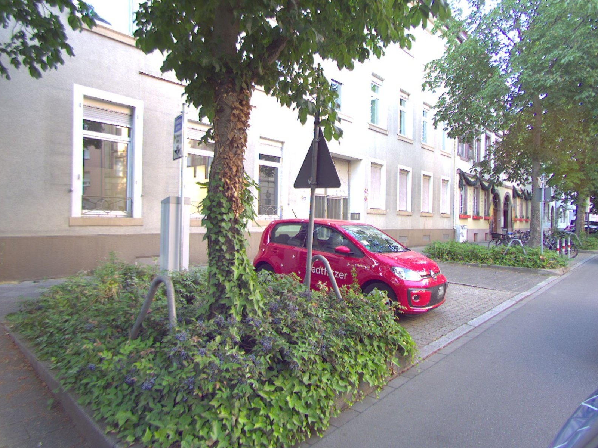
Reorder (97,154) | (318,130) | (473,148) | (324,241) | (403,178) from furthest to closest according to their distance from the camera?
(473,148) > (403,178) > (97,154) > (324,241) > (318,130)

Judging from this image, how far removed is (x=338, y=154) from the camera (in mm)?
14595

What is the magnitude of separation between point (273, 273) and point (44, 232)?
4.56 m

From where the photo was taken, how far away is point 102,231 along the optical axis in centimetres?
798

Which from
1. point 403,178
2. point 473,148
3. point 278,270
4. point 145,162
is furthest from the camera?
point 473,148

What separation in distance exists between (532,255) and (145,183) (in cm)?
1156

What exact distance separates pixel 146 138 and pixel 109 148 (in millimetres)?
6975

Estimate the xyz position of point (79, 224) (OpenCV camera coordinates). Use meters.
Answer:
(-4.54, 0.02, 7.63)

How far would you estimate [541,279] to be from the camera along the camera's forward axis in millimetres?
9960

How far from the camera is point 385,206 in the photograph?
648 inches

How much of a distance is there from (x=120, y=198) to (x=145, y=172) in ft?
2.61

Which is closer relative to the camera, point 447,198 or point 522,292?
point 522,292

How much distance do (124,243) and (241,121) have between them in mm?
6164

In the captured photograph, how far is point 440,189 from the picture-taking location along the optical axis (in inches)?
817

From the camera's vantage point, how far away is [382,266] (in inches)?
218

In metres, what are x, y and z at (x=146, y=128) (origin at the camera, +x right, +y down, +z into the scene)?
(-3.56, -2.15, 8.61)

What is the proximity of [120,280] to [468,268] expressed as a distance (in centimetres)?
1009

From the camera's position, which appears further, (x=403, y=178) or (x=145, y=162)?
(x=403, y=178)

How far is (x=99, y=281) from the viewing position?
498cm

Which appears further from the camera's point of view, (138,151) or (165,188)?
(165,188)

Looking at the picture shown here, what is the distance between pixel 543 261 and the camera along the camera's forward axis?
11.3 metres

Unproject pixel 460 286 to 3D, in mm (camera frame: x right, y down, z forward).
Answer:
(3693, 1382, 8526)

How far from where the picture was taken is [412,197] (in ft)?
60.1
